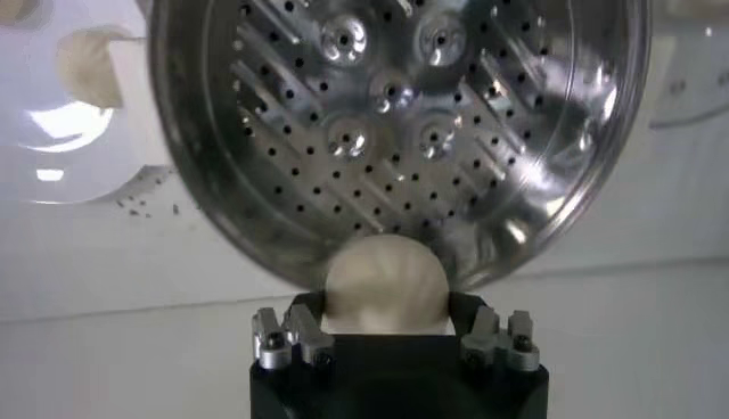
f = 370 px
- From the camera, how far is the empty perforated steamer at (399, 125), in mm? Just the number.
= 301
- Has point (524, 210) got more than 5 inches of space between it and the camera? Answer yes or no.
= yes
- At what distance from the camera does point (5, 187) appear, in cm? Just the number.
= 44.1
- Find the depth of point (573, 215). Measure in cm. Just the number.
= 26.6
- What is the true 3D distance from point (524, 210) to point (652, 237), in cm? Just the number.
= 38.0
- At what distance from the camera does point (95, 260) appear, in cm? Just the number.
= 51.1
